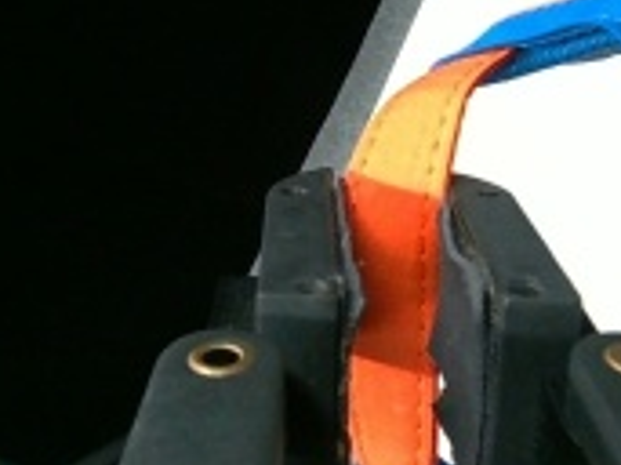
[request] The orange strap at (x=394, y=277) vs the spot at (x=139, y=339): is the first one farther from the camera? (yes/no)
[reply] no
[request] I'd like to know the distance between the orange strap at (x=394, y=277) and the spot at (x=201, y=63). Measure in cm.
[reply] 123.4 centimetres
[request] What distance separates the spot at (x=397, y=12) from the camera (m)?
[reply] 1.426 metres
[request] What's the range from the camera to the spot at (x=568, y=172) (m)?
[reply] 0.497 metres
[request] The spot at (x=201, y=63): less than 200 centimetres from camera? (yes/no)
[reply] yes
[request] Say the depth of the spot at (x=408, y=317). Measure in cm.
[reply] 10.9 centimetres
